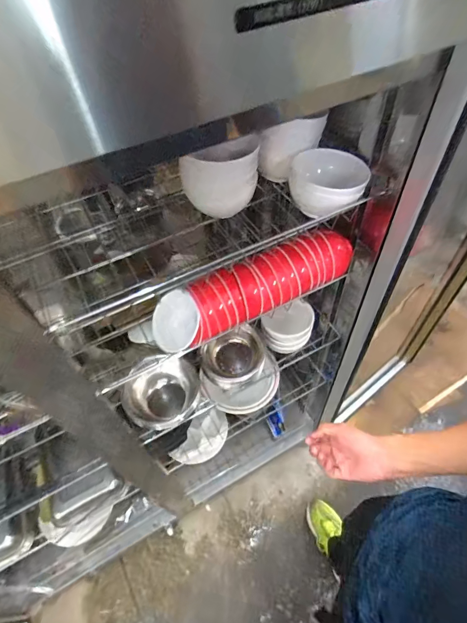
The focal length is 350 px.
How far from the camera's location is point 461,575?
298 mm

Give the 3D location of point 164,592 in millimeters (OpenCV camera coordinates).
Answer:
(-237, 971, 1223)

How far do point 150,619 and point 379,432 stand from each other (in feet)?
3.47

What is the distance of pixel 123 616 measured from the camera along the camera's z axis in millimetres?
1199

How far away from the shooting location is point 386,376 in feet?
4.79

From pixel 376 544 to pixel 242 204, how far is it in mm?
524

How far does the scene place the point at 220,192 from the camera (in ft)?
1.79

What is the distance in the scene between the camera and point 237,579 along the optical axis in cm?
122.5

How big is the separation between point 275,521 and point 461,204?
162.1cm

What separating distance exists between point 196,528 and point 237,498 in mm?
183

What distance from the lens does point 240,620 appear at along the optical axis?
116.7 cm

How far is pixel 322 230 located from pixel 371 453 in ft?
1.27

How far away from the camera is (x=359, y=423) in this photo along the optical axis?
1454mm

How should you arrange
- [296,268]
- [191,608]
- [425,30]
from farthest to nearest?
[191,608] → [296,268] → [425,30]

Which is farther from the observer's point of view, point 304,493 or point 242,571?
point 304,493

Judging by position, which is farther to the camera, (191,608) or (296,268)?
(191,608)

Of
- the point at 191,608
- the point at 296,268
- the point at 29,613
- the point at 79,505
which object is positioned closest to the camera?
the point at 296,268

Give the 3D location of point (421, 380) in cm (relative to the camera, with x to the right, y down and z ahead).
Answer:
(82.8, 30.2, 155.9)

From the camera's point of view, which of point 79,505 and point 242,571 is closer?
point 79,505

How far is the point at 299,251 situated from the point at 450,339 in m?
1.37

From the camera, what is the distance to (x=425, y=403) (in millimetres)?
1492

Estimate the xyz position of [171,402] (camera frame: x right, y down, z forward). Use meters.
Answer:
(-0.152, 0.223, 0.862)

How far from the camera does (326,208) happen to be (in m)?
0.56
